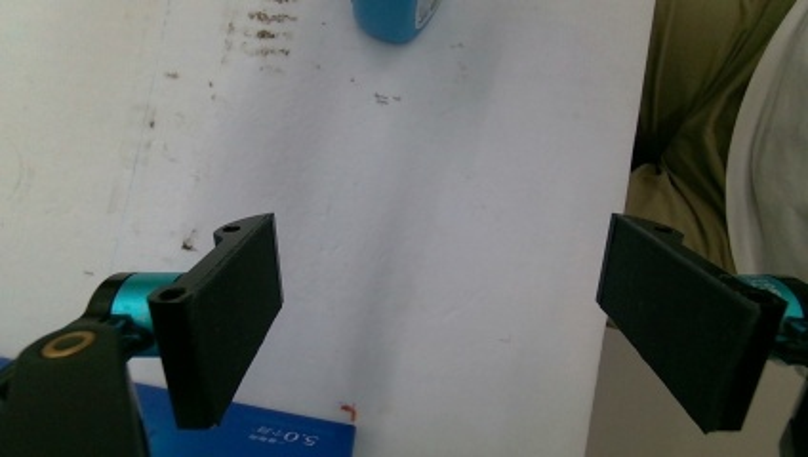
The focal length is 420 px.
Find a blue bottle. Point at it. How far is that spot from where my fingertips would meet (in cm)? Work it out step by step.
Where the fingertips would meet: pixel (439, 255), depth ≈ 11.4 cm
Blue bottle: pixel (393, 19), depth ≈ 22.9 cm
Ahead = object depth - fingertip depth = 22.9 - 11.4 = 11.5 cm
Right of the fingertips ≈ -1.6 cm
Down from the fingertips ≈ -12.4 cm
Total distance = sqrt(ahead^2 + right^2 + down^2) = sqrt(11.5^2 + (-1.6)^2 + (-12.4)^2) = 17.0 cm
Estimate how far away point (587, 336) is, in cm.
25.7
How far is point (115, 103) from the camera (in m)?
0.245
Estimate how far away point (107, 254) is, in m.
0.241
